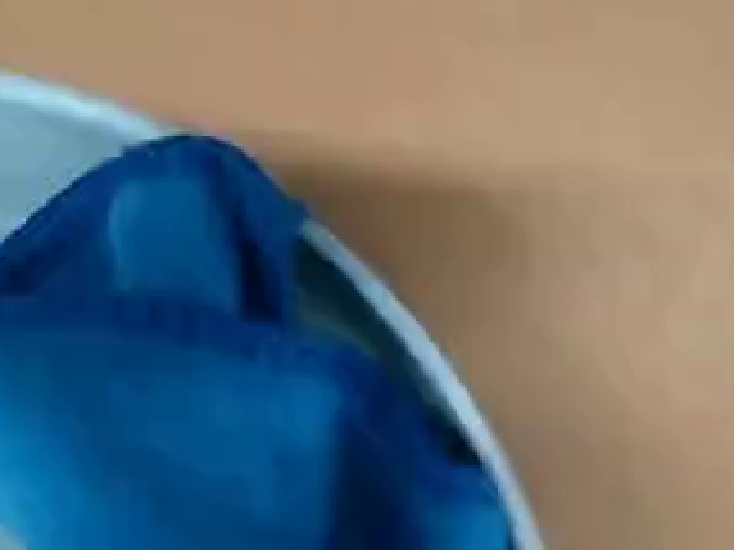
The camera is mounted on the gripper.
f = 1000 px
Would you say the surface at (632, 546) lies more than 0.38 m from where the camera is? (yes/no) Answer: No.
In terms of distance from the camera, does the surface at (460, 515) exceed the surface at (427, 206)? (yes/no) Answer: No.
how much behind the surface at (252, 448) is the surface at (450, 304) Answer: 0.052 m.
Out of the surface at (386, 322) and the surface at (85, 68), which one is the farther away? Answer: The surface at (85, 68).
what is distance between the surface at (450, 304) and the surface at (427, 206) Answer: 0.016 m.
